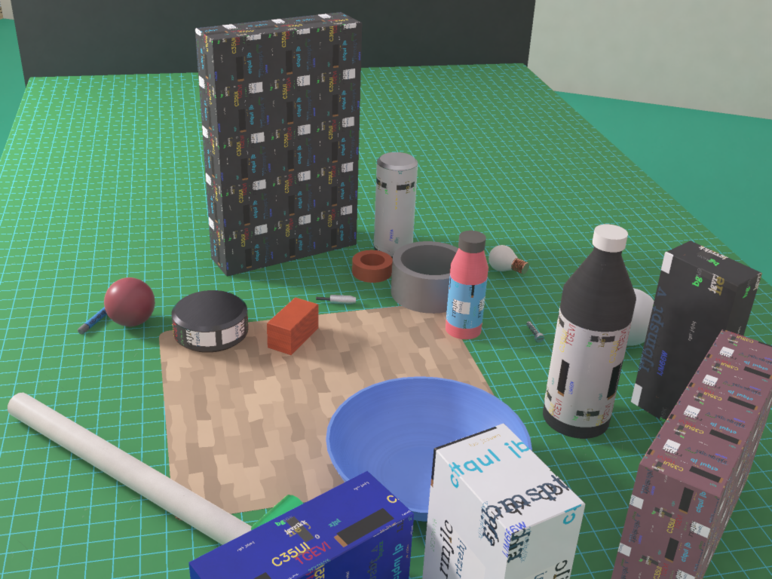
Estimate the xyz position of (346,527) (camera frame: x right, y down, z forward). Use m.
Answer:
(-0.029, 0.176, 0.667)

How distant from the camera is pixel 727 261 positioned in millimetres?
854

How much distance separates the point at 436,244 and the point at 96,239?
0.464 meters

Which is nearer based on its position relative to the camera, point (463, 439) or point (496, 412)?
point (463, 439)

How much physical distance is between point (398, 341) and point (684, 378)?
320 mm

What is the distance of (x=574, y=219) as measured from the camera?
4.369 feet

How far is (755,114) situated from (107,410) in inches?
138.31

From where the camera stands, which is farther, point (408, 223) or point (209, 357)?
point (408, 223)

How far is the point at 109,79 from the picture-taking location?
178.4cm

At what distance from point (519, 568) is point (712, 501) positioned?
0.149 meters

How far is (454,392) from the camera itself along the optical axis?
0.900 metres

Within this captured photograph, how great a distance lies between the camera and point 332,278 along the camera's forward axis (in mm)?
1159

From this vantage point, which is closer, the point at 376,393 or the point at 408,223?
the point at 376,393

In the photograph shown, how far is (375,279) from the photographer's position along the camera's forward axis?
3.779ft

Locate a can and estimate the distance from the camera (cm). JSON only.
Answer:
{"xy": [394, 201], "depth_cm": 116.3}

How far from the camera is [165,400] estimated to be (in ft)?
3.061

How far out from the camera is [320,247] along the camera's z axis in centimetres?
120.8

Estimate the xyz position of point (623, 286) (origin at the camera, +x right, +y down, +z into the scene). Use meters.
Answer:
(0.220, -0.003, 0.833)
